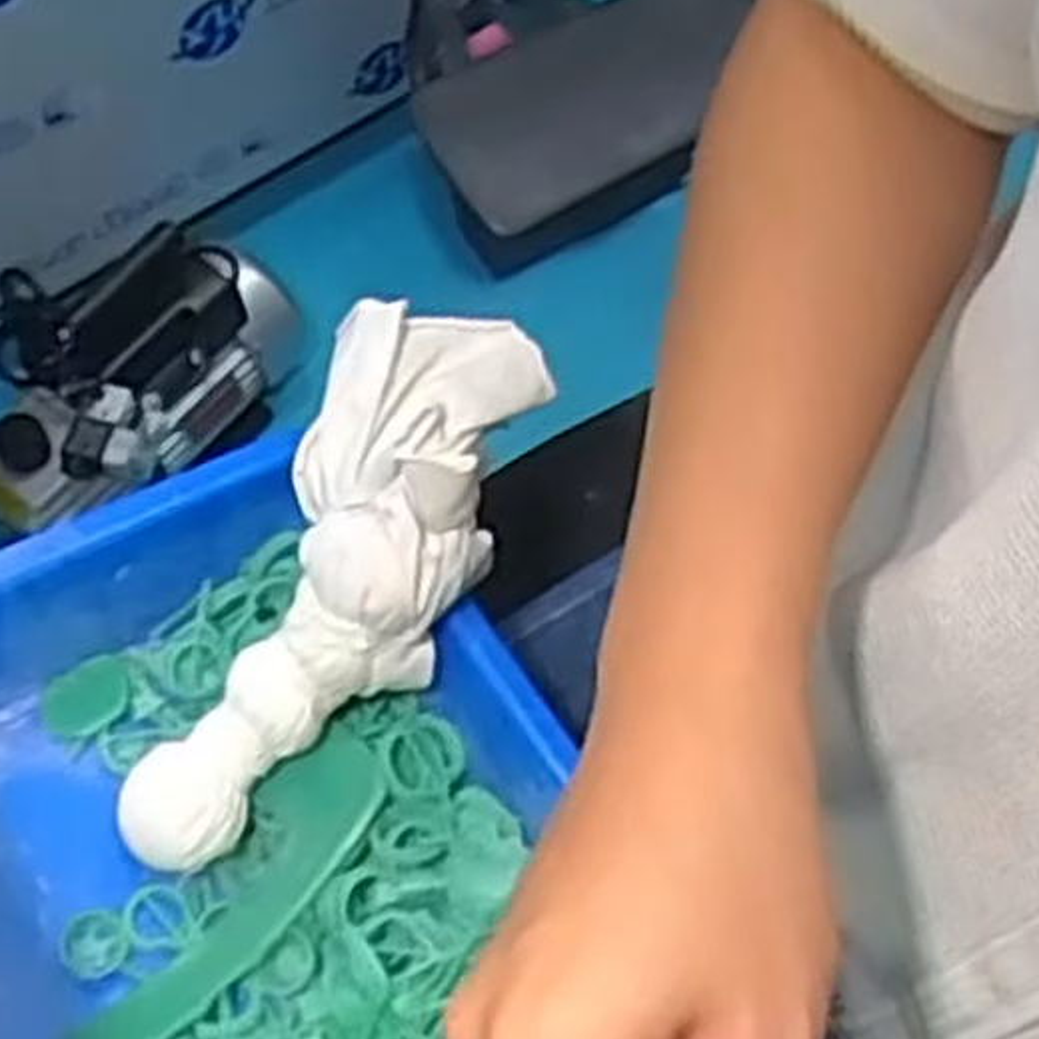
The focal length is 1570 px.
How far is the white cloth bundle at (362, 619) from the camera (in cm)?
49.5
